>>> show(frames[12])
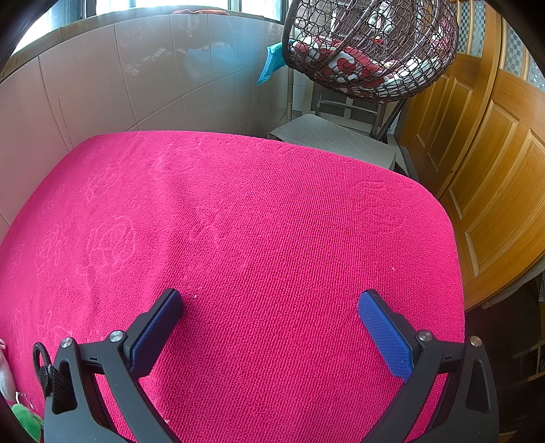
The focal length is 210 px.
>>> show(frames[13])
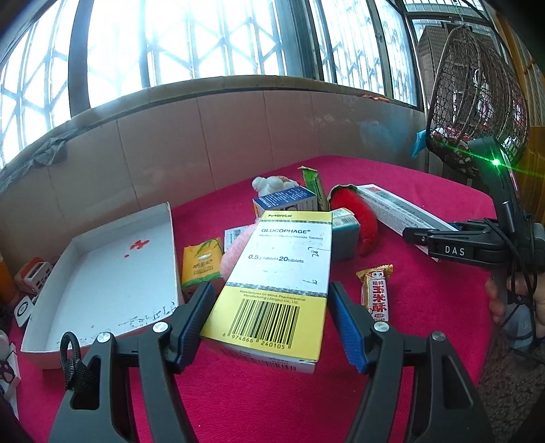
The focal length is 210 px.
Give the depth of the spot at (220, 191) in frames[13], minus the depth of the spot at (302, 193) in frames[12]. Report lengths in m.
0.365
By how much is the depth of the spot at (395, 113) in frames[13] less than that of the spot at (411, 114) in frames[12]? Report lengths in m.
0.256
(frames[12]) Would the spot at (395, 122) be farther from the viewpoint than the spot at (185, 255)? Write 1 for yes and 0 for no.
1
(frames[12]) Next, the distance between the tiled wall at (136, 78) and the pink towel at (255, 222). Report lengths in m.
0.526
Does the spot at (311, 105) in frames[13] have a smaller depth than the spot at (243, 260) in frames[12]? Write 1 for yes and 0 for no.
0
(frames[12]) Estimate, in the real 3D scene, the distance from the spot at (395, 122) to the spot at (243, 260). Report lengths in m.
2.205
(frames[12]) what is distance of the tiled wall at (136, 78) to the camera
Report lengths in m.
0.335
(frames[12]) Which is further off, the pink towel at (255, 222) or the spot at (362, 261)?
pink towel at (255, 222)
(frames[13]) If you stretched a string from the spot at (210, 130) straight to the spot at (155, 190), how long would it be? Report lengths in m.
0.197
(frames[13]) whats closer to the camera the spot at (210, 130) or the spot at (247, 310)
spot at (247, 310)
